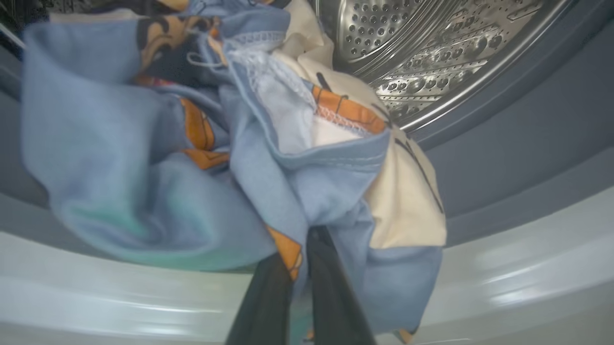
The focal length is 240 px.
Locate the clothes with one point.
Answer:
(307, 191)

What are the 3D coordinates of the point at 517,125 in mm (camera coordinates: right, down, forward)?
(96, -19, 105)

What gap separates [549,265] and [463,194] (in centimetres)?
7.9

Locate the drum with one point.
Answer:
[422,53]

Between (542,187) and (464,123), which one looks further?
(464,123)

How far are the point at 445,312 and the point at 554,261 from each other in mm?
69

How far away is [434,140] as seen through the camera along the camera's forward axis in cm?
13.9

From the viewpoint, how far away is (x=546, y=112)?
9.6cm

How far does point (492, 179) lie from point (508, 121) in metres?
0.032

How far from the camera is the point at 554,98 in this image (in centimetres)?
9.5

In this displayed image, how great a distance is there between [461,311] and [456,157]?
10.5 centimetres

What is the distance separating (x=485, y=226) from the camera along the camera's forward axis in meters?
0.098

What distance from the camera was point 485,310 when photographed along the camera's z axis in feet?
0.476

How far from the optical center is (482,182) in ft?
0.344

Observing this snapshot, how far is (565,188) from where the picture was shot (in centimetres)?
8.3

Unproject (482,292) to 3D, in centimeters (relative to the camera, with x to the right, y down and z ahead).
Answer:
(10.8, 7.8, 14.3)

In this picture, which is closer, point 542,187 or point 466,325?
point 542,187

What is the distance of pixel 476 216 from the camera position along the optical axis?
99mm

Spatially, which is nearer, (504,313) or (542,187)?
(542,187)
